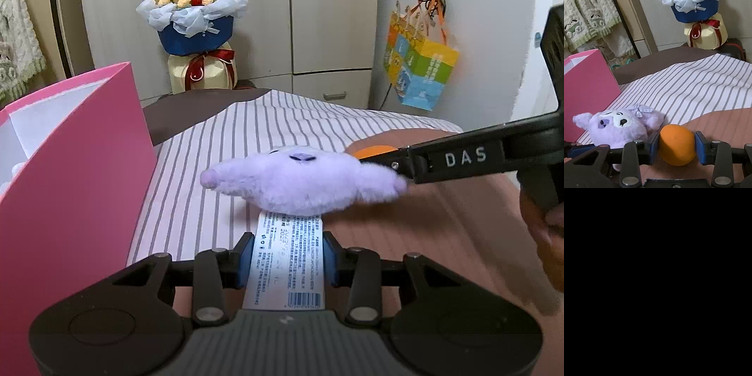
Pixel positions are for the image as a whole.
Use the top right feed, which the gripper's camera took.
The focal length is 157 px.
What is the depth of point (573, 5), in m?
0.736
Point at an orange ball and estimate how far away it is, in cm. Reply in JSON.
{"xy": [676, 144], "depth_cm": 12.7}
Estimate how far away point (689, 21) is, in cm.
58.7
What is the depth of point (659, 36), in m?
0.965
